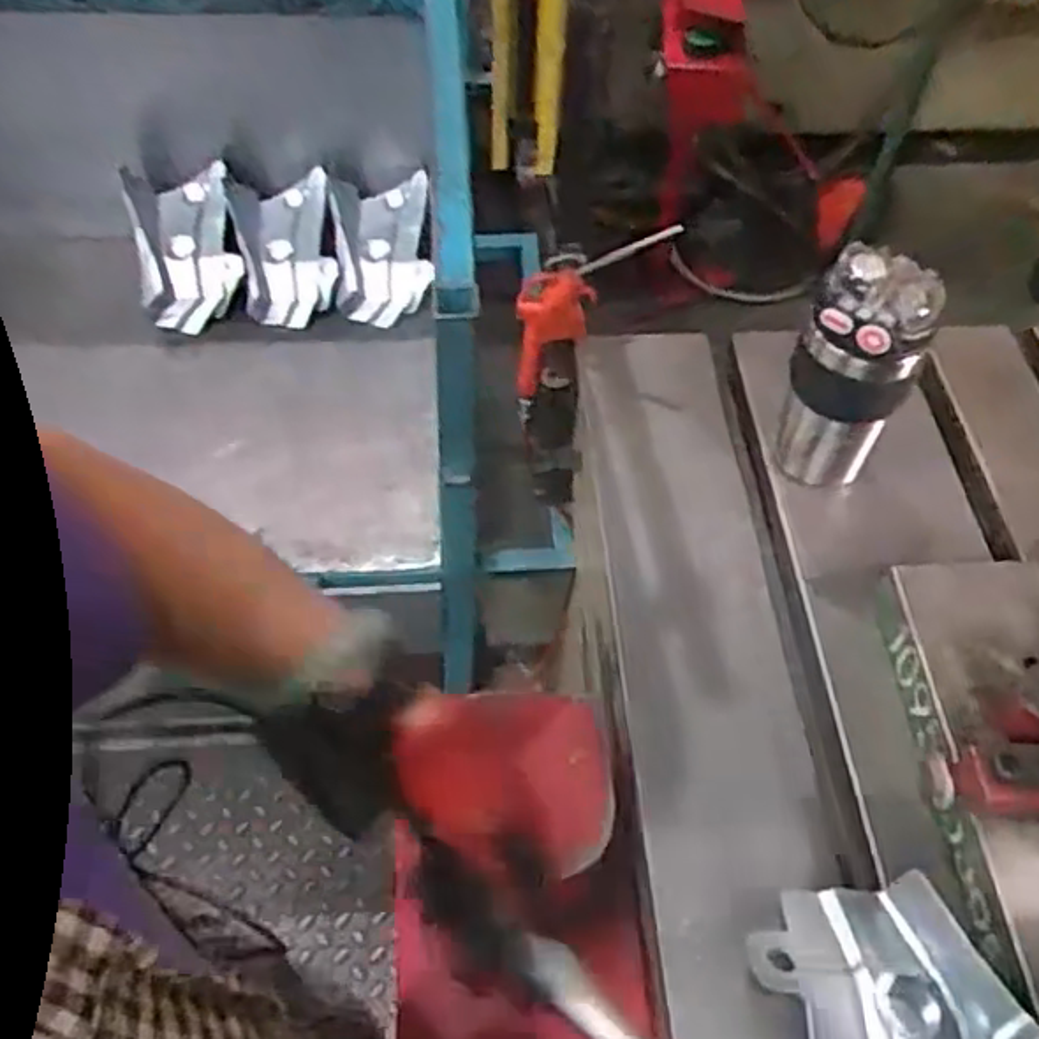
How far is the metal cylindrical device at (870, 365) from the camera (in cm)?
69.8
